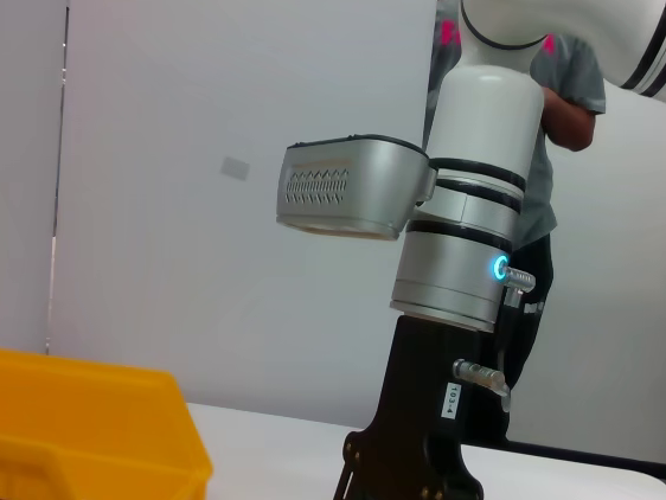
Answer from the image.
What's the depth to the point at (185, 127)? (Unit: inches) ~31 inches
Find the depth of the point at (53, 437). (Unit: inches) ~19 inches
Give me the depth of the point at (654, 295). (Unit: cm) ~247 centimetres
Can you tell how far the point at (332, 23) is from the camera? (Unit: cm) ~76 centimetres
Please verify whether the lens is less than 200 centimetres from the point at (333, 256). Yes
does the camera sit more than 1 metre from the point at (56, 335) No
